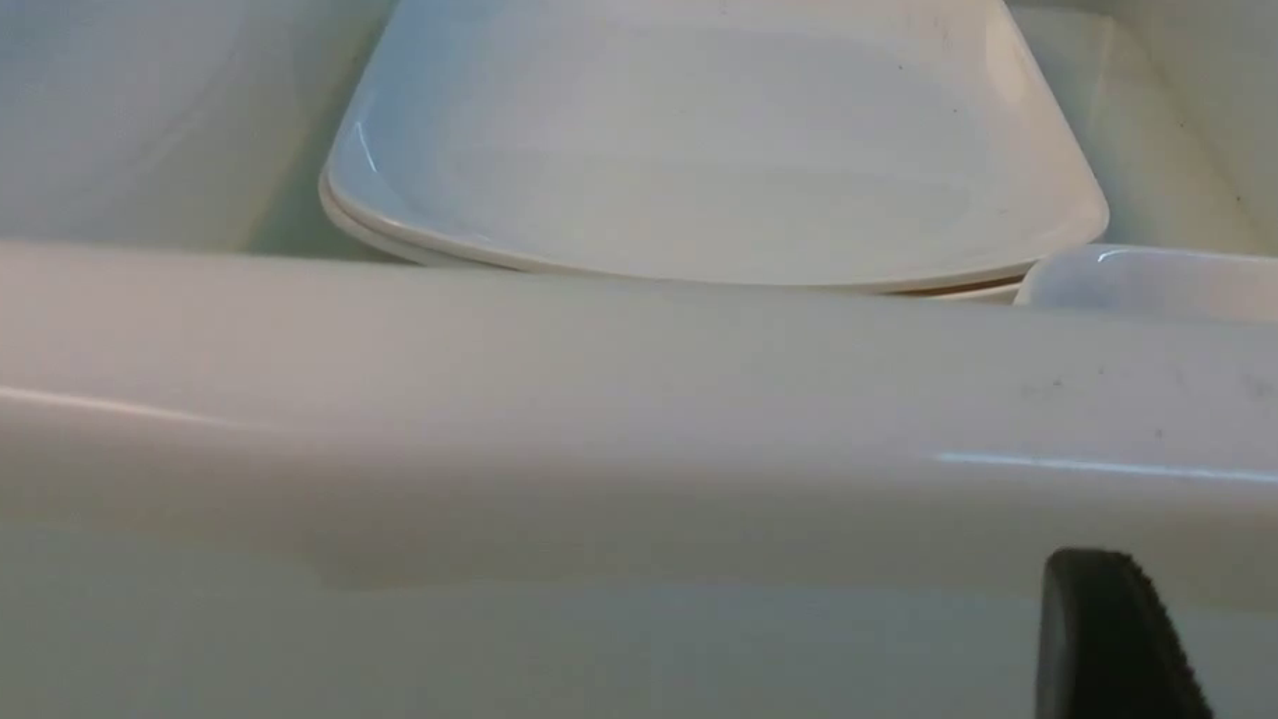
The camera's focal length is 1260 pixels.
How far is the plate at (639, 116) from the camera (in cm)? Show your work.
Physical size ≈ 22.6 cm
Edges: (356, 91), (1074, 141)
Apparent size = √((1074 − 356)² + (141 − 91)²) = 720 px
Depth = focal length × physical size / apparent size = 1260 × 22.6 / 720 = 39.5 cm
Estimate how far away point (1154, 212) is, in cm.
43.9
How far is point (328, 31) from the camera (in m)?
0.448
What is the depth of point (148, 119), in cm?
33.5
